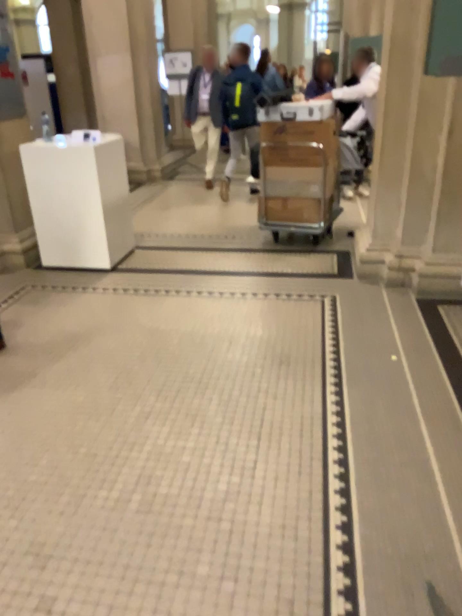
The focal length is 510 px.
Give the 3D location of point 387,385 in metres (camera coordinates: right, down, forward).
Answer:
(0.78, 0.39, 2.54)

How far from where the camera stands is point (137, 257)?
4.46m

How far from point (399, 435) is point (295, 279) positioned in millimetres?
1925

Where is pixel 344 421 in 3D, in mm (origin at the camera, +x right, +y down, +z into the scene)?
(504, 517, 2287)

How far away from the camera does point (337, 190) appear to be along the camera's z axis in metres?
4.59

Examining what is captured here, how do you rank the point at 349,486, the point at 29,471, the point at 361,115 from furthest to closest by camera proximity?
the point at 361,115, the point at 29,471, the point at 349,486

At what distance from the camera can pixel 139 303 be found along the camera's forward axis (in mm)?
3572

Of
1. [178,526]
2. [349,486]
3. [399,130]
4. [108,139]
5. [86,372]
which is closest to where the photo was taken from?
[178,526]

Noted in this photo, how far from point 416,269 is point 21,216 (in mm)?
3215

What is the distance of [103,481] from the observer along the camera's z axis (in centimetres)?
199

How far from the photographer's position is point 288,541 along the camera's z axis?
171 cm

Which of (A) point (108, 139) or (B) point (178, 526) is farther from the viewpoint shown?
(A) point (108, 139)

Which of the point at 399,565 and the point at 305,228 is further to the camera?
the point at 305,228

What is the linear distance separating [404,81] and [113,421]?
2.76 m

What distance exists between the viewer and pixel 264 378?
2.63m

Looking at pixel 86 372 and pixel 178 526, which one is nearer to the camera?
pixel 178 526

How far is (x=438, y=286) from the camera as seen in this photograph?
339 cm

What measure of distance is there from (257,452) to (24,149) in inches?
119

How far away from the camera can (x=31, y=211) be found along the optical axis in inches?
162

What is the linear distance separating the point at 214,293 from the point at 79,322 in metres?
0.97

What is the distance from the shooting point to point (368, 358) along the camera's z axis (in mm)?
2777

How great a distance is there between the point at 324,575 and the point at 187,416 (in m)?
0.97

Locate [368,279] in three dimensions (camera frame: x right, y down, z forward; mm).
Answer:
(1031, -205, 3850)
